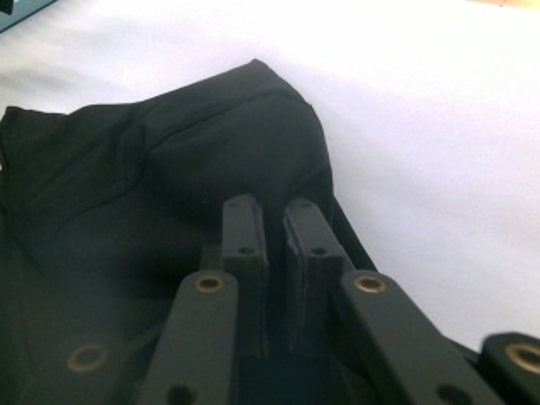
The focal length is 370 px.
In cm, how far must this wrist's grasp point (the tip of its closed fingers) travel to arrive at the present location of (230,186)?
4.8

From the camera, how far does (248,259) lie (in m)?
0.079

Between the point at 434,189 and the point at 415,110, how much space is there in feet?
0.208

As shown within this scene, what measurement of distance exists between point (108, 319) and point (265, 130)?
0.110 metres

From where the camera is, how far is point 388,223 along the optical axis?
19.8 cm

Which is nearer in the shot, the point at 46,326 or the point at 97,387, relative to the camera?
the point at 97,387

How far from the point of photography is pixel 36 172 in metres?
0.198

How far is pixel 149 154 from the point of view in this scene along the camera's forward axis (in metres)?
0.177

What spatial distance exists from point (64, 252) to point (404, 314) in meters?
0.162

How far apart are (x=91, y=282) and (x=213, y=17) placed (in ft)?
0.912

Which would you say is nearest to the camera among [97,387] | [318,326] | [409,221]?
[97,387]

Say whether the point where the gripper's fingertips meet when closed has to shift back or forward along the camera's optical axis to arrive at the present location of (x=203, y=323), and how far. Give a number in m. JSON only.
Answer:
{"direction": "back", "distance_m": 0.053}

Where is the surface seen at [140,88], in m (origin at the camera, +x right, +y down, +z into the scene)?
(-0.104, -0.092, 0.286)

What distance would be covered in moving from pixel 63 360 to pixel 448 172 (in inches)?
8.25

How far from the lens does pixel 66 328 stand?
0.156 metres

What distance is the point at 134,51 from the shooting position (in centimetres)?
32.1

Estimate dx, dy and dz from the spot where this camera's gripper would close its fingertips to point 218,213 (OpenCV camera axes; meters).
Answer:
(-0.020, -0.002, 0.046)

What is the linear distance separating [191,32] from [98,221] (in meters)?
0.227

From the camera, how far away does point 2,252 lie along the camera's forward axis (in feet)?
0.595

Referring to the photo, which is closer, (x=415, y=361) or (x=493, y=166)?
(x=415, y=361)

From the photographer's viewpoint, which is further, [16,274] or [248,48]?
[248,48]

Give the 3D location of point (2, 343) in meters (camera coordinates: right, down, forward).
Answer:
(-0.122, 0.064, 0.155)

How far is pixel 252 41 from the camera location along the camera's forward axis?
12.20 inches

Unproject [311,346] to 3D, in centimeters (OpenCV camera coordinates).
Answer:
(0.9, 3.3, 8.4)

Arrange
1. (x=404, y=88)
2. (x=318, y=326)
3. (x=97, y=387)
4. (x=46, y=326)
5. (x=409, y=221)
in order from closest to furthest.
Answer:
1. (x=97, y=387)
2. (x=318, y=326)
3. (x=46, y=326)
4. (x=409, y=221)
5. (x=404, y=88)

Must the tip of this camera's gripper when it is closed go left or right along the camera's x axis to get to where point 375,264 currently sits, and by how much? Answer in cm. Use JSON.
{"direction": "right", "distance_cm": 5.3}

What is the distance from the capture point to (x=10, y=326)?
159 millimetres
